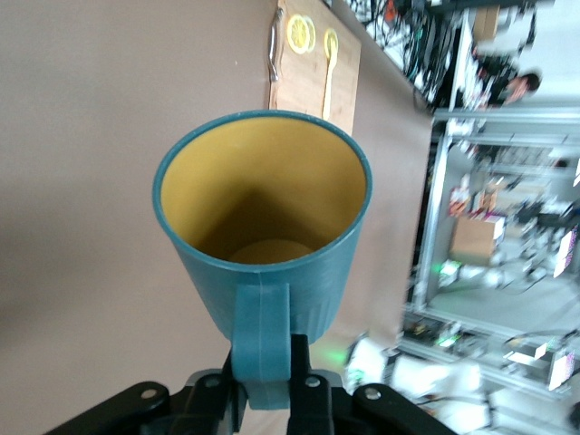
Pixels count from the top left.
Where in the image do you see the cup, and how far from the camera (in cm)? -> x=263, y=227, 19 centimeters
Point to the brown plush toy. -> No brown plush toy visible
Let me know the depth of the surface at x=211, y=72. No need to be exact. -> 48 centimeters
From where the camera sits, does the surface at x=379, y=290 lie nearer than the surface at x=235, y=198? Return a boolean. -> False
